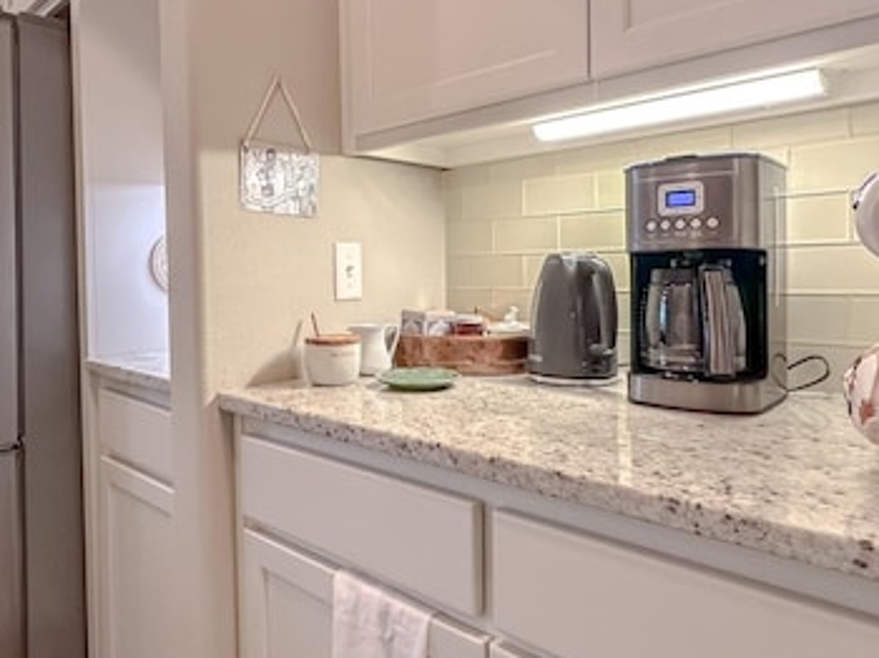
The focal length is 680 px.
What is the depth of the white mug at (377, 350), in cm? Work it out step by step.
Edges: (374, 323), (374, 377)
Actual span ≈ 10.7 cm
Apparent span = 377 − 323 = 54 px
Depth = focal length × actual span / apparent span = 680 × 10.7 / 54 = 134.7 cm
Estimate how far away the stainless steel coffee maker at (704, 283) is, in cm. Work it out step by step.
Edges: (706, 154), (704, 413)
Actual span ≈ 37.7 cm
Apparent span = √((706 − 704)² + (413 − 154)²) = 259 px
Depth = focal length × actual span / apparent span = 680 × 37.7 / 259 = 99.0 cm
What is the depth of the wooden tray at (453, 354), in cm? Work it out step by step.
Edges: (394, 353), (528, 353)
Actual span ≈ 26.9 cm
Apparent span = 528 − 394 = 134 px
Depth = focal length × actual span / apparent span = 680 × 26.9 / 134 = 136.5 cm
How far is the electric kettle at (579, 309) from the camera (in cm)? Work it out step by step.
Edges: (572, 252), (572, 381)
Actual span ≈ 23.3 cm
Apparent span = 381 − 252 = 129 px
Depth = focal length × actual span / apparent span = 680 × 23.3 / 129 = 122.8 cm
